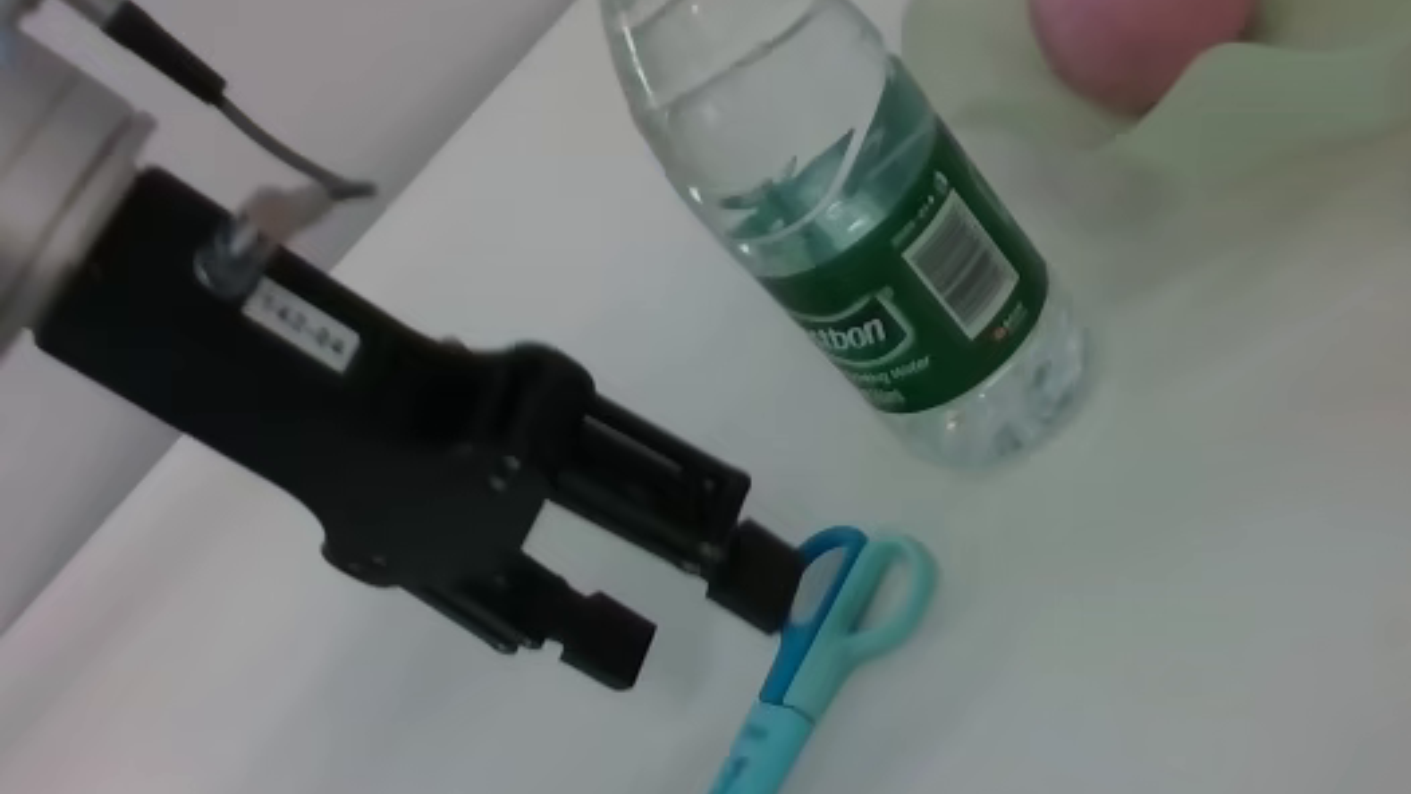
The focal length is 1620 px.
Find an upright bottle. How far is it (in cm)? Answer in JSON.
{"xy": [854, 213], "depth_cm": 36.6}
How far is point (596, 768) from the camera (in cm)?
45.2
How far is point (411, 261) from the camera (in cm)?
75.8
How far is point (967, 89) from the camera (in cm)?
46.4
